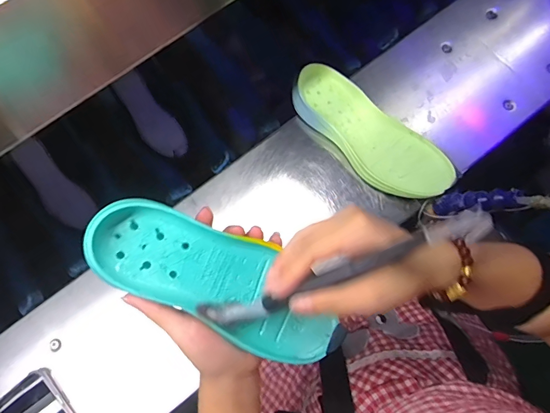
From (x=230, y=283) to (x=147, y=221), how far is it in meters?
0.081

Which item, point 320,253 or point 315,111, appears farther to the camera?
point 315,111

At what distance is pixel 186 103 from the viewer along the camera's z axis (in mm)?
692

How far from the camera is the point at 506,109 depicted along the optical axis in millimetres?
647

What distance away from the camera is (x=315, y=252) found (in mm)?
258

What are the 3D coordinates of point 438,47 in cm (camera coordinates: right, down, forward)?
(28.3, -27.4, 67.6)

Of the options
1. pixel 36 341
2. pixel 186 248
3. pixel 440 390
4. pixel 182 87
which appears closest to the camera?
pixel 186 248

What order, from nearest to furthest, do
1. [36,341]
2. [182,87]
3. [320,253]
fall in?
[320,253] → [36,341] → [182,87]

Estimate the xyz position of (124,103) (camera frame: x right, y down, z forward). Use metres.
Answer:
(-0.250, -0.171, 0.649)

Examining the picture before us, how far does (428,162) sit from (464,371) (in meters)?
0.298

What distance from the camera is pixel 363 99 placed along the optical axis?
607mm

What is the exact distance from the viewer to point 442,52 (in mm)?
672

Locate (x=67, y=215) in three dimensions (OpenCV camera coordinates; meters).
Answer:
(-0.338, 0.014, 0.636)

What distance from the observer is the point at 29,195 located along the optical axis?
2.044 ft

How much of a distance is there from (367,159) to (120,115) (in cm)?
41.4

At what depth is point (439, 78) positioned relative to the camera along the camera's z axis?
65.7 centimetres

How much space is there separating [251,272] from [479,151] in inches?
18.76

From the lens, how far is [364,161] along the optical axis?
0.611 meters

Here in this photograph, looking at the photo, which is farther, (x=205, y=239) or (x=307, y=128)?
(x=307, y=128)

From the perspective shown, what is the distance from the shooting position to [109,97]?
649mm

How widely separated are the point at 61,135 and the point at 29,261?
0.708 ft

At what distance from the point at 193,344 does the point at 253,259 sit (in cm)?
7.9

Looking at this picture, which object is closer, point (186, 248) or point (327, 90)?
point (186, 248)
